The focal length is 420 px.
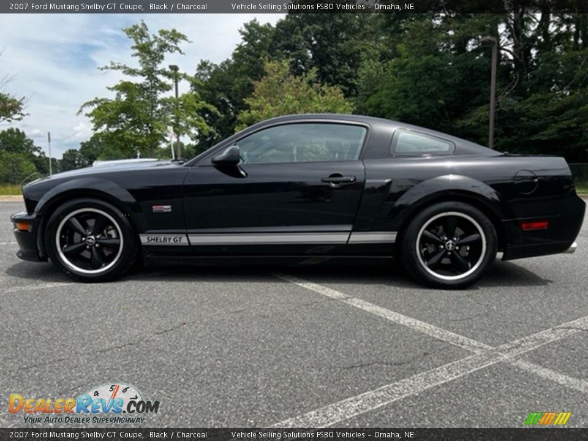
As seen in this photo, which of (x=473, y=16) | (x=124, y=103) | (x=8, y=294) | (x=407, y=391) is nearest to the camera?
(x=407, y=391)

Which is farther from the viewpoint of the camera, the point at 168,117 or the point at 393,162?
the point at 168,117

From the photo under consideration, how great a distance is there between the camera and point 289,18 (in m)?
49.3

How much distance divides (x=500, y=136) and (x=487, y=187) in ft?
74.3

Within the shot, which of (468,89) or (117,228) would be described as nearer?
(117,228)

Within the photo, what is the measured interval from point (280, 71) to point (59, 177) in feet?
81.4

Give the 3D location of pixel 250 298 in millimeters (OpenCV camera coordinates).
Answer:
(-323, 585, 3115)

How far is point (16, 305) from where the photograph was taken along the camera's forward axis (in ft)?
9.64

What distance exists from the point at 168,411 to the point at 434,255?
2.42m

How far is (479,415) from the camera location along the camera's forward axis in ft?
5.59

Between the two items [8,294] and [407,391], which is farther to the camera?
[8,294]

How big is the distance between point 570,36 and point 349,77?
24.4 m

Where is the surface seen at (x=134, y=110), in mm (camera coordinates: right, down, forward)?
(-6164, -4248, 16078)

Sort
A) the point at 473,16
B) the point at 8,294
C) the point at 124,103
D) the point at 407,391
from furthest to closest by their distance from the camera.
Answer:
the point at 473,16 > the point at 124,103 > the point at 8,294 > the point at 407,391

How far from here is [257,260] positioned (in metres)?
3.47

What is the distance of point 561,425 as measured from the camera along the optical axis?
166cm

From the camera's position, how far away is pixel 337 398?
5.98 feet

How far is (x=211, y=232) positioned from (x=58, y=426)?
6.35 feet

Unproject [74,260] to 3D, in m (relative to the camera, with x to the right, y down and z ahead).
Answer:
(-1.86, 0.34, 3.52)

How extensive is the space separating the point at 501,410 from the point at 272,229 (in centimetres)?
209

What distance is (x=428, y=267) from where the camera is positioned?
11.0ft

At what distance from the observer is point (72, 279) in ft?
11.5

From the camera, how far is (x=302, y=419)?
65.9 inches
